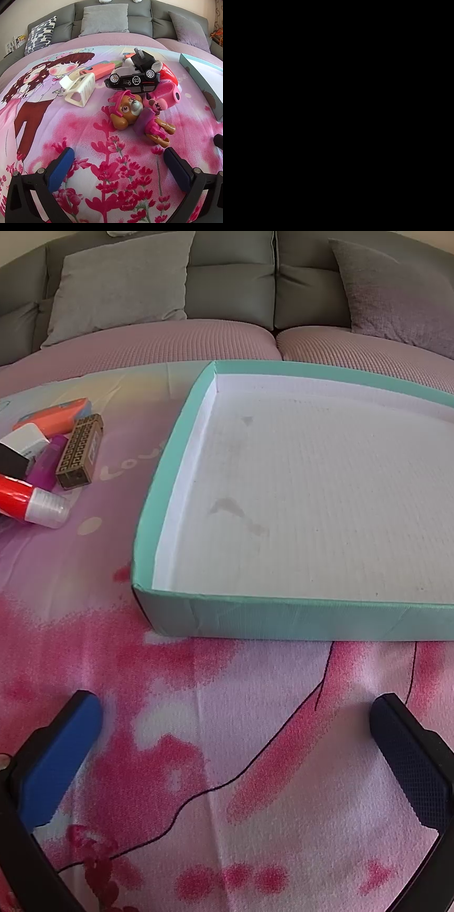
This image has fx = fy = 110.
<question>Camera distance of the white basket at pixel (79,89)? (Unit: millimetres)</question>
<answer>130 mm</answer>
<question>How far from the camera would you say the bedspread at pixel (78,130) is? (Unit: millimetres)</question>
<answer>123 mm</answer>
<question>Is the black toy car at pixel (132,80) less than 270 mm out from the lens?</question>
<answer>yes</answer>
